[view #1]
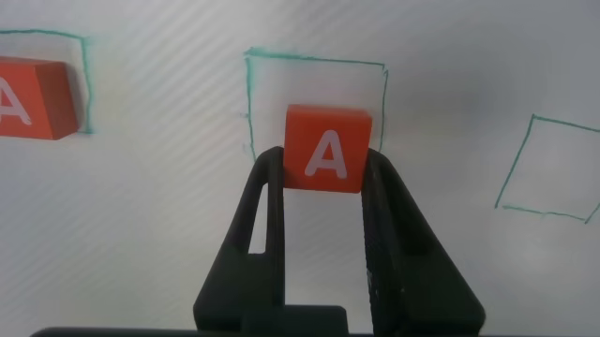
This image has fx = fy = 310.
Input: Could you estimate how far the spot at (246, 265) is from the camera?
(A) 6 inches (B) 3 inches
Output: B
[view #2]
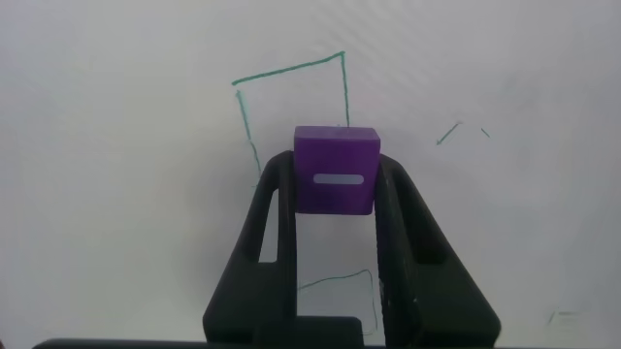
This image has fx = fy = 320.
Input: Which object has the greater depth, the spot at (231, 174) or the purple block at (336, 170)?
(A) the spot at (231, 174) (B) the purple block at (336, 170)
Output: A
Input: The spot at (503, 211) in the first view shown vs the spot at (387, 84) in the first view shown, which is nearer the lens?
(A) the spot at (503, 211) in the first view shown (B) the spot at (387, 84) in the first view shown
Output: B
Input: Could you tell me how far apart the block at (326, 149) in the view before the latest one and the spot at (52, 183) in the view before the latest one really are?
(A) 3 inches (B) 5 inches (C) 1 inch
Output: B
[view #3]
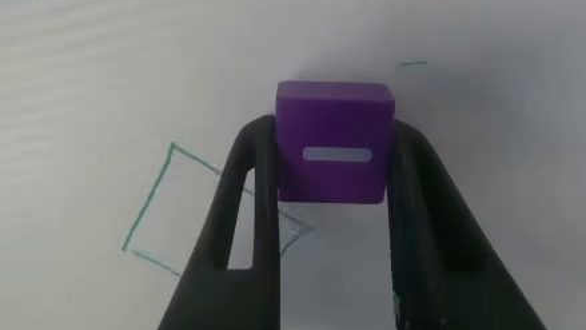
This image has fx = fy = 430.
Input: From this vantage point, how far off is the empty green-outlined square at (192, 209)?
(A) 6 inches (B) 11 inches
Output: A
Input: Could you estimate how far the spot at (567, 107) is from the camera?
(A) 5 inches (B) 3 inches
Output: A
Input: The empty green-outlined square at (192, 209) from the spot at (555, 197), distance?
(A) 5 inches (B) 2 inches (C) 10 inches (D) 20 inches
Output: A
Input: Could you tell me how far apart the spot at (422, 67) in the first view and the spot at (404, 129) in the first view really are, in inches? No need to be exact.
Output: 1 inch.
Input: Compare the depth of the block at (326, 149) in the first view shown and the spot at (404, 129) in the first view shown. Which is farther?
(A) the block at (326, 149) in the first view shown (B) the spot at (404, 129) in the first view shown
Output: B
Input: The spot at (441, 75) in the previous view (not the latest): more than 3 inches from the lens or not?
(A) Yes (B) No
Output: A
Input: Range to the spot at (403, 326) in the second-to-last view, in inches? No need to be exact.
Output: 3 inches.
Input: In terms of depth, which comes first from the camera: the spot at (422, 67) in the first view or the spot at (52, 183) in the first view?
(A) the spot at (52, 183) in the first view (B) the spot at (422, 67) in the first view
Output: B
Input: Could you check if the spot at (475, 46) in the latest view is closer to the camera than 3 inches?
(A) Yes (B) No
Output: B
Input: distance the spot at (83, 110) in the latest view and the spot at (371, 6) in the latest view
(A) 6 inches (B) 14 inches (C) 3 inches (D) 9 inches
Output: C
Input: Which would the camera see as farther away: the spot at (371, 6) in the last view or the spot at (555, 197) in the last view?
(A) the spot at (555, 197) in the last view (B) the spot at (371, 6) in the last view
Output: A
